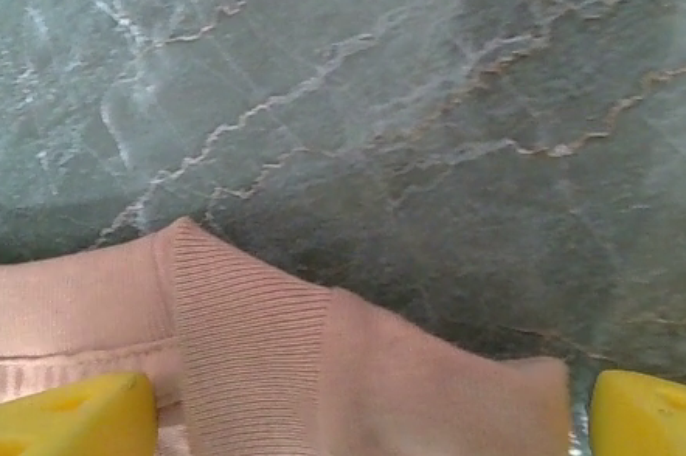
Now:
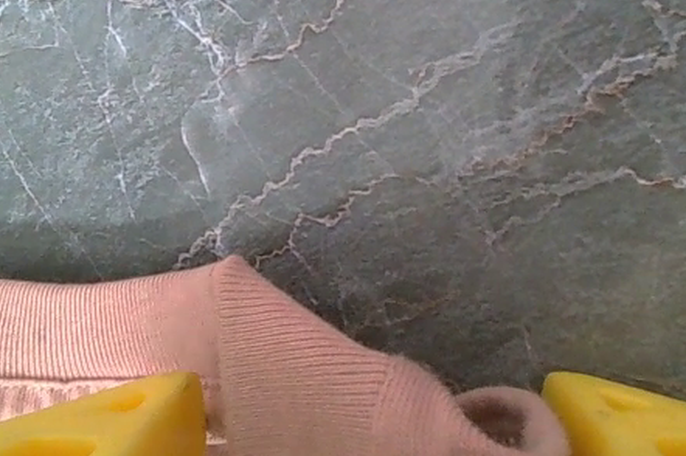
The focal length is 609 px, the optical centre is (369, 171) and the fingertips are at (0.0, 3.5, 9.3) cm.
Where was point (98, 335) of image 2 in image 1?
[21, 314]
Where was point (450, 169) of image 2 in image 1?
[354, 143]
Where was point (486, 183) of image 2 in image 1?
[386, 155]
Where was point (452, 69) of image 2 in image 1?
[354, 49]
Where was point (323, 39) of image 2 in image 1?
[235, 21]
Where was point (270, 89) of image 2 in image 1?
[187, 68]
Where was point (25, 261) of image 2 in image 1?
out of view
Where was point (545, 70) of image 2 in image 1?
[436, 50]
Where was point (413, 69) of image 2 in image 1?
[319, 49]
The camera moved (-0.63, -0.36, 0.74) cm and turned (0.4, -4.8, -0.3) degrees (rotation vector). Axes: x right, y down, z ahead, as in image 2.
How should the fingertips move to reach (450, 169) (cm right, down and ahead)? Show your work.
Match in image 1: (354, 143)
Lens distortion: small
With the camera's turn undone = (354, 143) rotated by (-0.4, 4.8, 0.3) degrees = (405, 147)
Disparity in x = 405 − 450 = -45 px
Pixels from centre = 405 − 369 = 36 px
Depth = (focal length × move right − pixels from centre × move ahead) / disparity = (609 × (-0.63) − 36 × 0.74) / (-45) = (-383.67 − 26.64) / (-45) = -410.31 / (-45) = 9.1 cm
Right of the camera = (x − centre x) × depth / focal length = (450 − 369) × 9.1 / 609 = 1.2 cm
Down from the camera = (y − centre y) × depth / focal length = (169 − 171) × 9.1 / 609 = 0.0 cm
Offset = (right, down, depth) − fingertips = (1.2, 0.0, 9.1) − (0.0, 3.5, 9.3) = (1.2, -3.5, -0.2) cm
Between the fingers? no
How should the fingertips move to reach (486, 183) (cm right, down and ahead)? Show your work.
Match in image 1: (386, 155)
Lens distortion: small
With the camera's turn undone = (386, 155) rotated by (-0.4, 4.8, 0.3) degrees = (437, 159)
Disparity in x = 437 − 486 = -49 px
Pixels from centre = 437 − 369 = 68 px
Depth = (focal length × move right − pixels from centre × move ahead) / disparity = (609 × (-0.63) − 68 × 0.74) / (-49) = (-383.67 − 50.32) / (-49) = -433.99 / (-49) = 8.9 cm
Right of the camera = (x − centre x) × depth / focal length = (486 − 369) × 8.9 / 609 = 1.7 cm
Down from the camera = (y − centre y) × depth / focal length = (183 − 171) × 8.9 / 609 = 0.2 cm
Offset = (right, down, depth) − fingertips = (1.7, 0.2, 8.9) − (0.0, 3.5, 9.3) = (1.7, -3.3, -0.4) cm
Between the fingers? no
